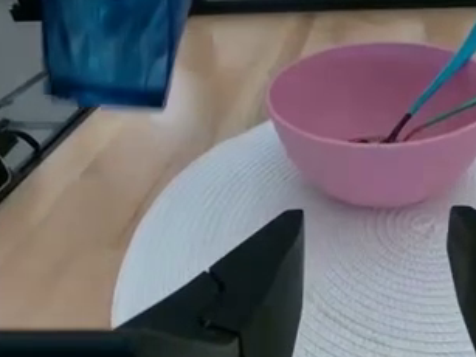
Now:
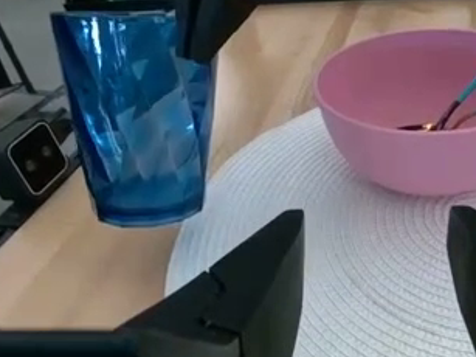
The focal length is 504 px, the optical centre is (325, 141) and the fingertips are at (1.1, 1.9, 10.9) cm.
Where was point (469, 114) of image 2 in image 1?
[419, 126]
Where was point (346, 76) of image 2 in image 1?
[300, 89]
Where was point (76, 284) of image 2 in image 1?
[19, 302]
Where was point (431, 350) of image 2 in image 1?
out of view
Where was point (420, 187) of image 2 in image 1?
[372, 198]
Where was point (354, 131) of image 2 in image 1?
[306, 143]
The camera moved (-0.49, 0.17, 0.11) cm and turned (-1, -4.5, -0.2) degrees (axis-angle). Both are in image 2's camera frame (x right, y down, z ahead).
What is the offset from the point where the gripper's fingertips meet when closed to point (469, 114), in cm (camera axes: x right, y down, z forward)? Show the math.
Same point in image 1: (419, 126)
Lens distortion: small
Without the rotation = (419, 126) rotated by (1, 4.5, 0.2) degrees = (461, 117)
Shift in x = 461 - 469 = -8 px, too small to triangulate
Depth ≈ 34.6 cm
Right of the camera = (x - centre x) * depth / focal length = (469 - 325) * 34.6 / 504 = 9.9 cm
Down from the camera = (y - centre y) * depth / focal length = (114 - 141) * 34.6 / 504 = -1.9 cm
Offset = (right, down, depth) - fingertips = (9.9, -1.9, 34.6) - (1.1, 1.9, 10.9) = (8.8, -3.8, 23.7) cm
Between the fingers? no
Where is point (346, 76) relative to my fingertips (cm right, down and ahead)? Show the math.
Same point in image 1: (300, 89)
Lens distortion: small
Without the rotation = (300, 89) rotated by (1, 4.5, 0.2) degrees = (340, 80)
Shift in x = 340 - 346 = -6 px, too small to triangulate
Depth ≈ 36.0 cm
Right of the camera = (x - centre x) * depth / focal length = (346 - 325) * 36.0 / 504 = 1.5 cm
Down from the camera = (y - centre y) * depth / focal length = (76 - 141) * 36.0 / 504 = -4.6 cm
Offset = (right, down, depth) - fingertips = (1.5, -4.6, 36.0) - (1.1, 1.9, 10.9) = (0.4, -6.5, 25.1) cm
Between the fingers? no
